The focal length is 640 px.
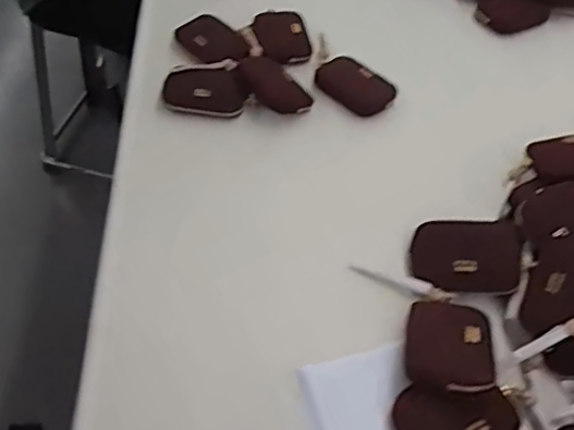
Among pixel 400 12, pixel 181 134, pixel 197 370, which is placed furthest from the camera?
pixel 400 12

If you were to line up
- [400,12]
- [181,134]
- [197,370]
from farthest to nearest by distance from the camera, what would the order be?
[400,12] > [181,134] > [197,370]

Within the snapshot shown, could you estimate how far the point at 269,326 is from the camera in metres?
0.686

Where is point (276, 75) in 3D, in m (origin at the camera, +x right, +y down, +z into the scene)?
(-0.017, -0.206, 0.921)

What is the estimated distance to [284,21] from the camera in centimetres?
101.0

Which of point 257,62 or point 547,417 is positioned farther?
point 257,62

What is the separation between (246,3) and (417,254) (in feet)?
1.893

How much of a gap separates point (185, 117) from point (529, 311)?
49.4 cm

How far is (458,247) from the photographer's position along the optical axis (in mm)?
723

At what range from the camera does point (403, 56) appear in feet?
3.242

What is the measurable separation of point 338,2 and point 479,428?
0.758 meters

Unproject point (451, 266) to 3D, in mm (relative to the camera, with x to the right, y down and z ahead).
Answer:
(178, 54, 712)

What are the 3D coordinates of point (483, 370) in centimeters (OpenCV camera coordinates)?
(18.0, 14.2, 61.5)

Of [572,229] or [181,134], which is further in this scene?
[181,134]

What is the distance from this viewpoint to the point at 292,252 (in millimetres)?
729

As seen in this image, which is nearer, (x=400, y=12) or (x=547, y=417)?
(x=547, y=417)

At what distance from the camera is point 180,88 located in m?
0.886

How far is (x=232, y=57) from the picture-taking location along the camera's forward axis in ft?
3.038

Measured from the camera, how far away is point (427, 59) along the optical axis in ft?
3.210

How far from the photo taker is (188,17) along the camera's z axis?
3.284ft

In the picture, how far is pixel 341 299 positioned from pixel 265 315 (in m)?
0.084

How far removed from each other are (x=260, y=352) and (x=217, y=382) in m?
0.053

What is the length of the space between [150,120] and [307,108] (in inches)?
8.73
